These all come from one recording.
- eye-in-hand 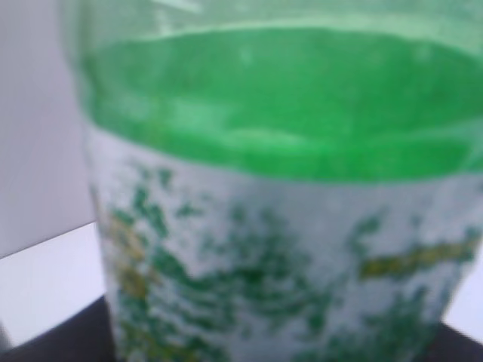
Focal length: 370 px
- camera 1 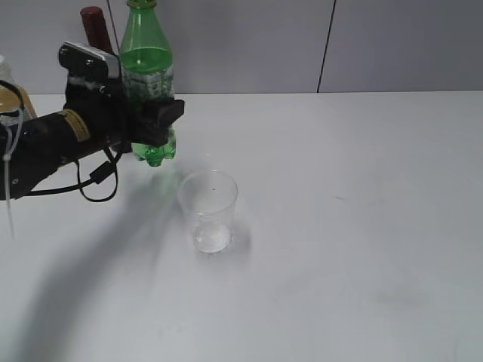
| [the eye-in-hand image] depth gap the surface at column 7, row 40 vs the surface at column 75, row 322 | 15.4 cm |
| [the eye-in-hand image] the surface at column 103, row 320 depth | 7.5 cm |
